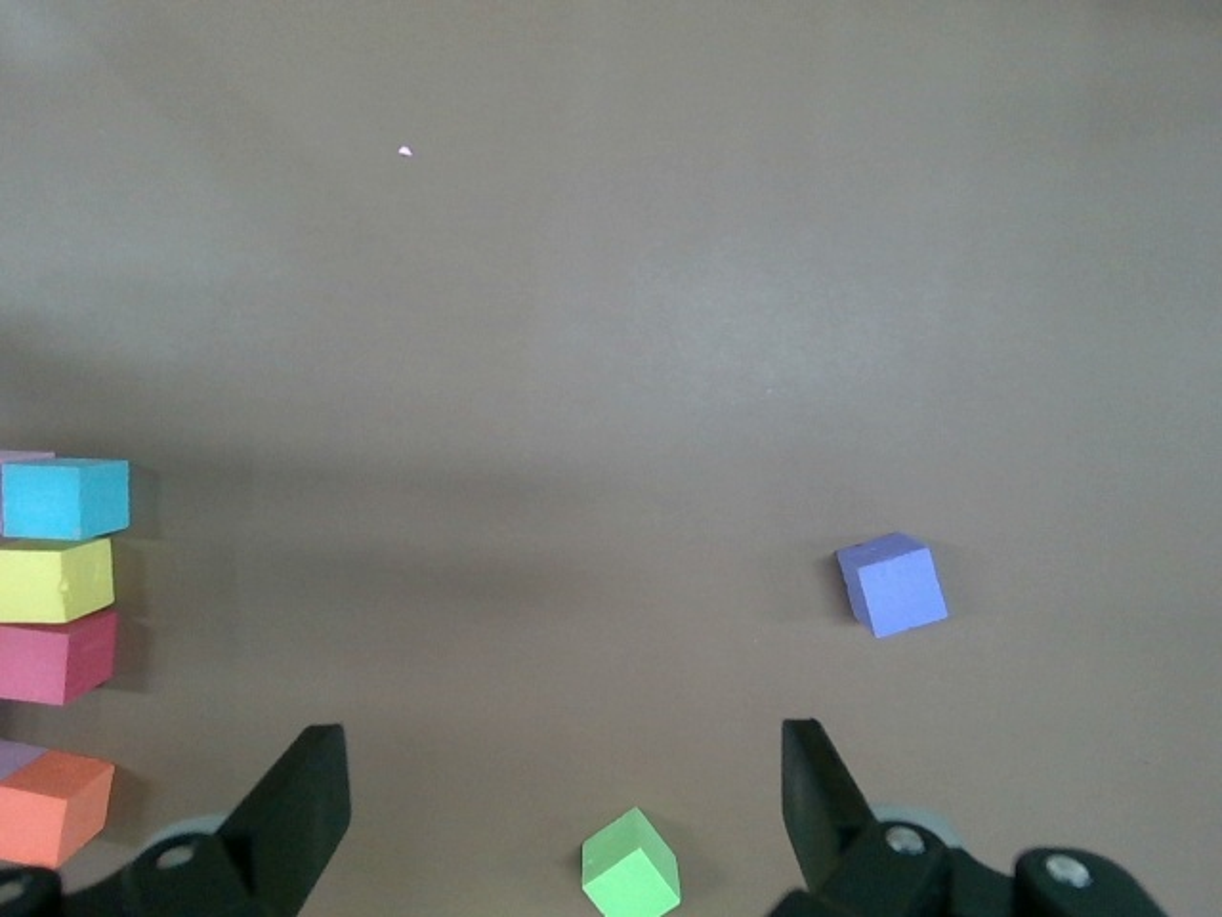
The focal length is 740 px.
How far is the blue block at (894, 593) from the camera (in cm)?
58.3
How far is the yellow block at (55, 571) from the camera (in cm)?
58.7
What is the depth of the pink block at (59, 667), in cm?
60.7
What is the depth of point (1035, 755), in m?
0.642
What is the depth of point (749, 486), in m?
0.623
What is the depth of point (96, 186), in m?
0.609
